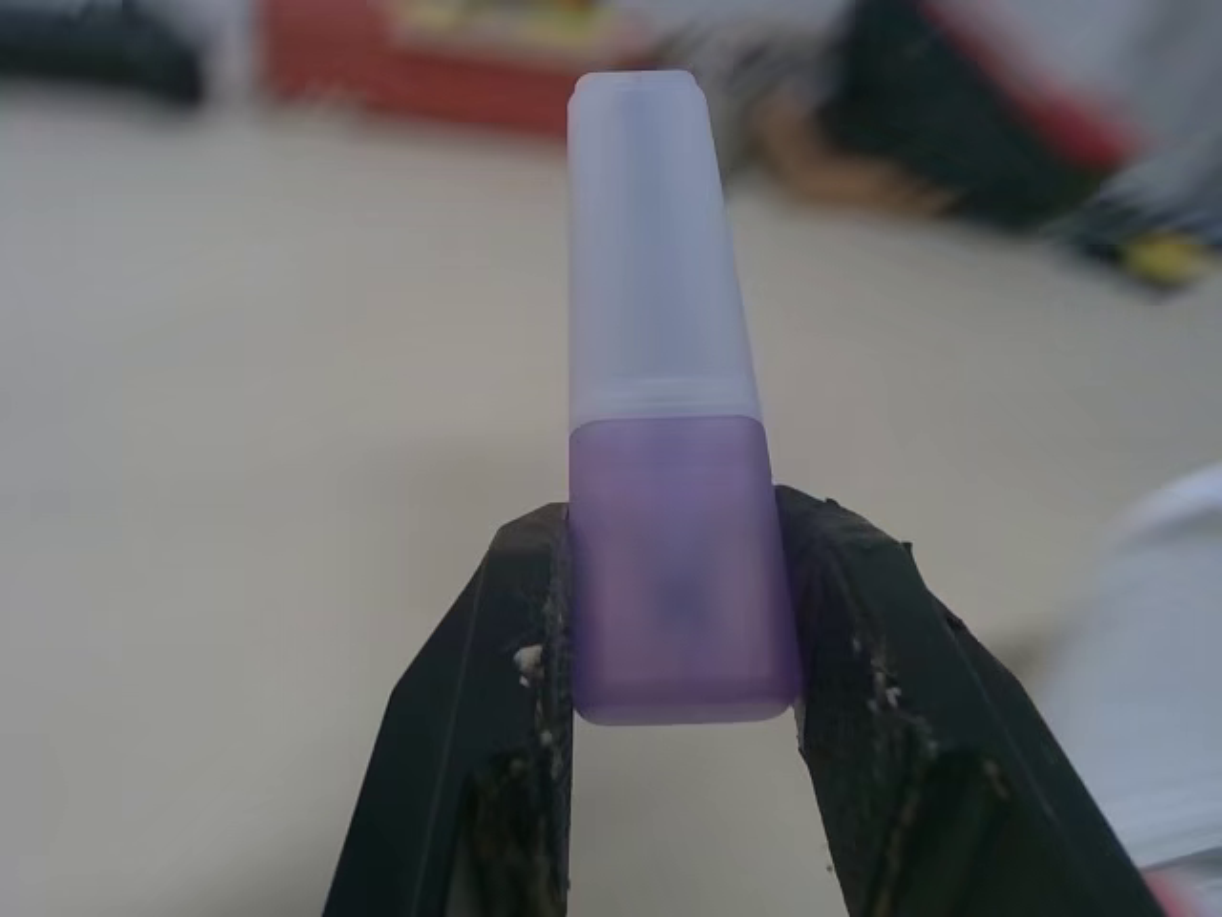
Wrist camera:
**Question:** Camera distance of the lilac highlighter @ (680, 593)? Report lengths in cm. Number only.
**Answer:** 8.4

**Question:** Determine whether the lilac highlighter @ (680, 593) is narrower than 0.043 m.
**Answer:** Yes

